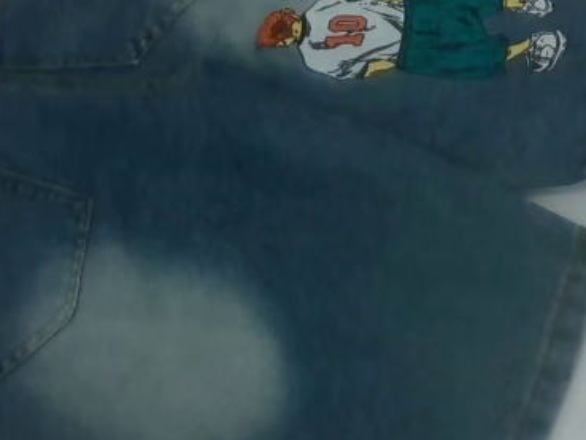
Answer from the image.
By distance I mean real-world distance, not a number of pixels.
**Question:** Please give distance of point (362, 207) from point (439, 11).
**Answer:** Approximately 13.1 centimeters

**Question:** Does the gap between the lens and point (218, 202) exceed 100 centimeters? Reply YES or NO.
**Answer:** NO

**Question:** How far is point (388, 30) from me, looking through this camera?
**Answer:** Approximately 55.5 centimeters

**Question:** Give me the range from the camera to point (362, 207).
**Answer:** Approximately 49.8 centimeters

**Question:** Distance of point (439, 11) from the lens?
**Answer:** Approximately 55.3 centimeters

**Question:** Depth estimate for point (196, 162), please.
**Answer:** Approximately 53.1 centimeters

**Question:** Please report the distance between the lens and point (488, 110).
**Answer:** Approximately 51.3 centimeters

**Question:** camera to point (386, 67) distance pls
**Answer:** Approximately 54.3 centimeters

